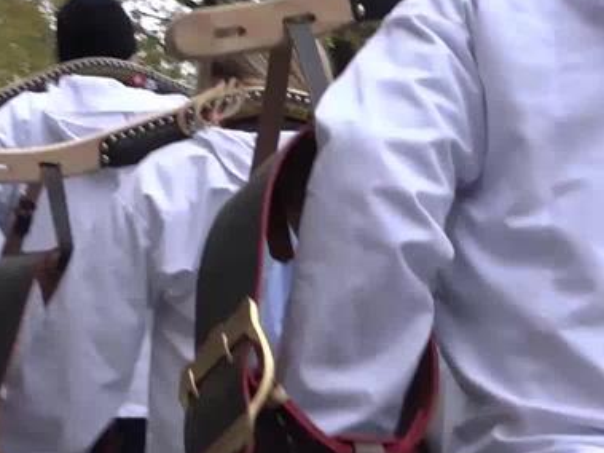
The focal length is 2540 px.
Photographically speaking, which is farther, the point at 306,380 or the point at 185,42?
the point at 185,42

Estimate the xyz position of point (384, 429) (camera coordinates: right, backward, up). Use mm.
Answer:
(79, -2438, -195)

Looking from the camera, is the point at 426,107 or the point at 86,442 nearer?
the point at 426,107

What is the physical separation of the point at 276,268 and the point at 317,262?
1.85 meters

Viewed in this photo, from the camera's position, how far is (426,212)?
2.46 m

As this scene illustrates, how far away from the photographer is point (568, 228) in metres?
2.52

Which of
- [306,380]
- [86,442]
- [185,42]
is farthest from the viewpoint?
[86,442]

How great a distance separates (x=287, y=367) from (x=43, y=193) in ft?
10.1

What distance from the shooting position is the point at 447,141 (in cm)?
252

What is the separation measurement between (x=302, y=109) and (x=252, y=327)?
2183mm

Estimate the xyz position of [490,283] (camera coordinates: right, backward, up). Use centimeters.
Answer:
(19, -256, -6)

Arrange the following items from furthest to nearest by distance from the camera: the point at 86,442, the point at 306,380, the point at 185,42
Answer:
the point at 86,442 → the point at 185,42 → the point at 306,380

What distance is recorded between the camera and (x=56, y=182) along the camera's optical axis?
5.21m

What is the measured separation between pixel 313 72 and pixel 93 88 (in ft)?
11.2

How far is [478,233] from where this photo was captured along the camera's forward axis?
2586mm

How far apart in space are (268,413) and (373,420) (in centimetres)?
10

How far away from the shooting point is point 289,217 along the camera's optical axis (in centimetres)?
276

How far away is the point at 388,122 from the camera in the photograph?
8.22 feet

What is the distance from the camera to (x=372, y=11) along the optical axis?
112 inches

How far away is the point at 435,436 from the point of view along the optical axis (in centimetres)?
292

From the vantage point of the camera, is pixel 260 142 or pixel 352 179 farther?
pixel 260 142

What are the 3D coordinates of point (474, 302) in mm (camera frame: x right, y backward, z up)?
(174, -2581, -77)

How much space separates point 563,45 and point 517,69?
0.06m
